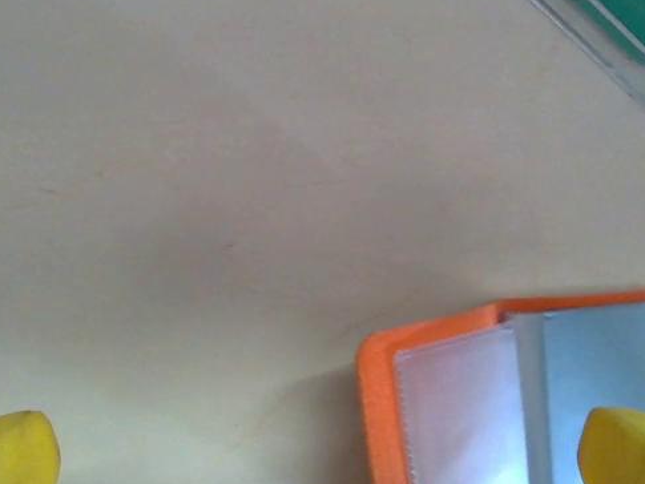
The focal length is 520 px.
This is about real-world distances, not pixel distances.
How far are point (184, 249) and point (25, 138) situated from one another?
53 mm

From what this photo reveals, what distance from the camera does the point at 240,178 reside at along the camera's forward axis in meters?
0.158

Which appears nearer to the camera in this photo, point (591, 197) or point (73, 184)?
point (73, 184)

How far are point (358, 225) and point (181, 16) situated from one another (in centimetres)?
8.3

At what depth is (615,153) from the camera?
196 millimetres

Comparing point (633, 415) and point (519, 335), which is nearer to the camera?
point (633, 415)

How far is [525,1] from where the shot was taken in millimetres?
186

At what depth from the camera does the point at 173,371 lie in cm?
15.2

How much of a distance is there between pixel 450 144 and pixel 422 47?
0.034 m

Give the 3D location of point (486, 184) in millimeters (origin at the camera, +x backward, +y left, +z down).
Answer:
(-181, -56, -20)

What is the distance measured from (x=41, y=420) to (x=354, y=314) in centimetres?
9.8

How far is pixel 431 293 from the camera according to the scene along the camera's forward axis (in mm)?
175

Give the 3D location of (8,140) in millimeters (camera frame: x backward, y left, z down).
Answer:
(-141, 87, -28)

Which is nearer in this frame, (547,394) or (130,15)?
(130,15)

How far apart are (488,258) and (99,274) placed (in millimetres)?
125

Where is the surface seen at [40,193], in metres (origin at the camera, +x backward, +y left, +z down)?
(-0.143, 0.079, -0.014)

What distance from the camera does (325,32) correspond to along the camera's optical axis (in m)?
0.166

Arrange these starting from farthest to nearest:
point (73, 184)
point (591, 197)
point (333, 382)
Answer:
point (591, 197) → point (333, 382) → point (73, 184)

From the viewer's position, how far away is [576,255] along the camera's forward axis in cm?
19.1

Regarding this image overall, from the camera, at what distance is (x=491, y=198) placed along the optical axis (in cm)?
18.1

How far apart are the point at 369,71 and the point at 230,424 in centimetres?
11.9

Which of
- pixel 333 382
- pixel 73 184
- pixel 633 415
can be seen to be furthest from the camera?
pixel 333 382

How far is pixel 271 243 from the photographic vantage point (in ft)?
0.526
